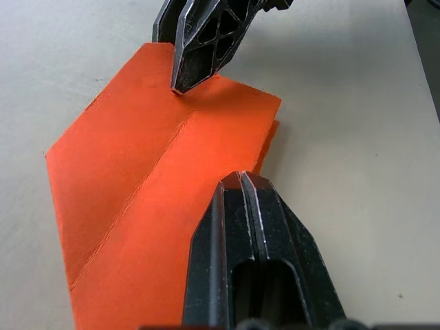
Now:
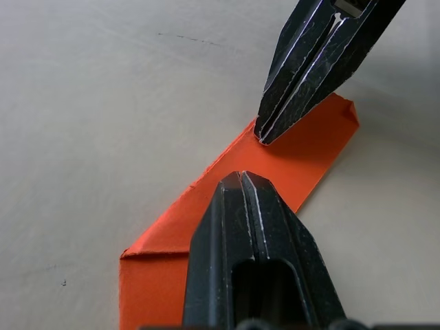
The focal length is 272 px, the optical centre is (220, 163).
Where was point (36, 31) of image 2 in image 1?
out of view
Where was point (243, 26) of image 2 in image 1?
hidden
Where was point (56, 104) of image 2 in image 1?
out of view
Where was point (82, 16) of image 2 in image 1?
[14, 69]
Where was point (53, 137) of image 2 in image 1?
out of view
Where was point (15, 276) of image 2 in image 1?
out of view
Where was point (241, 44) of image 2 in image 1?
hidden
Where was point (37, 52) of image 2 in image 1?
out of view
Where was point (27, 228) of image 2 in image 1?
out of view
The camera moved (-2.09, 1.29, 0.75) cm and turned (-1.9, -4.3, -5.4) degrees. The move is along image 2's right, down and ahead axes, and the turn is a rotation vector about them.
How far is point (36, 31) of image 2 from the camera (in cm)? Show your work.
Same point in image 1: out of view, so can't triangulate
Estimated depth ≈ 13.2 cm
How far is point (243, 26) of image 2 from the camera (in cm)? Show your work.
Same point in image 1: hidden, so can't triangulate
Estimated depth ≈ 15.1 cm
